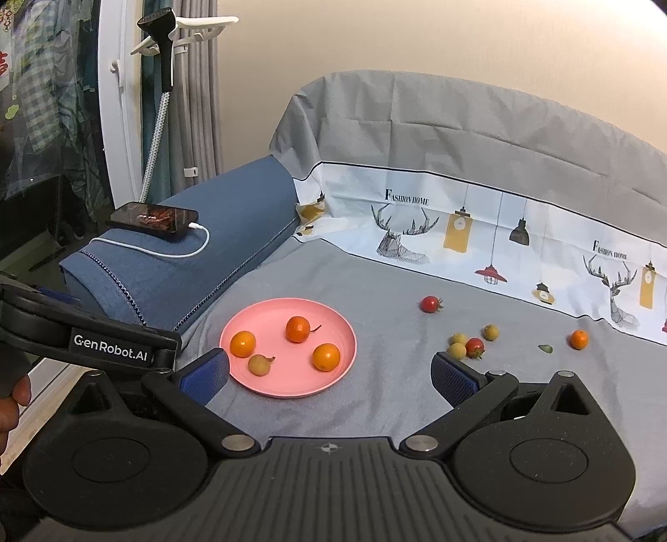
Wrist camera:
Which side of the orange fruit at pixel (325, 356) is the midpoint between the yellow-brown round fruit at pixel (490, 332) and the orange fruit at pixel (325, 356), left or right?
right
To nest the orange fruit at pixel (325, 356) onto the yellow-brown round fruit at pixel (490, 332), which horizontal direction must the orange fruit at pixel (325, 356) move as the camera sees it: left or right?
right
